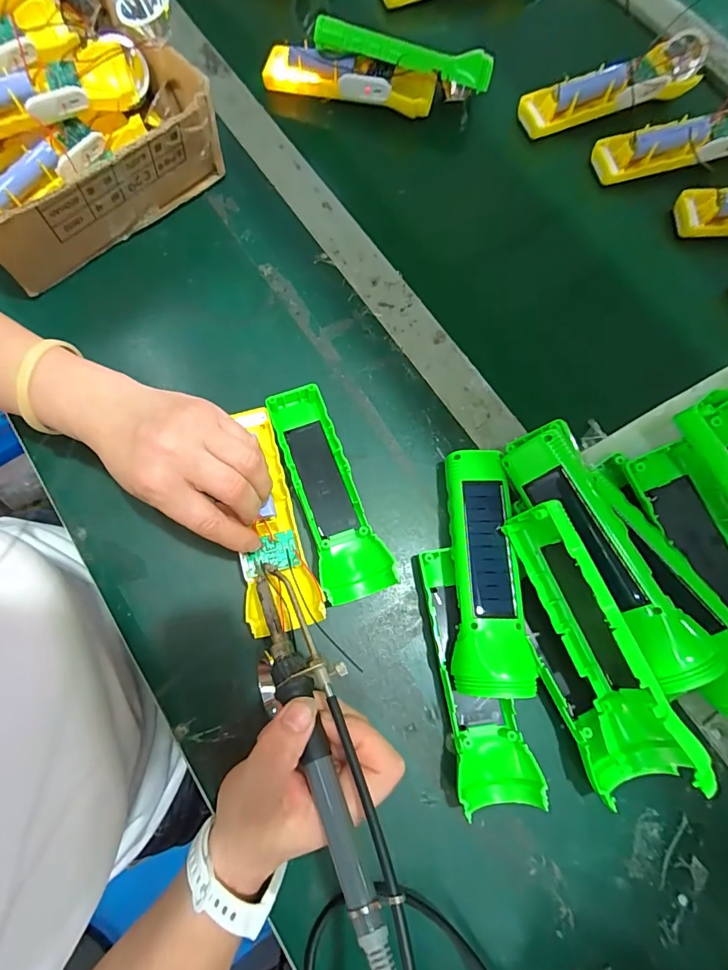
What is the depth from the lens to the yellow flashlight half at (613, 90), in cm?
42.1
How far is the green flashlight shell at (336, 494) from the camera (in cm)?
32.8
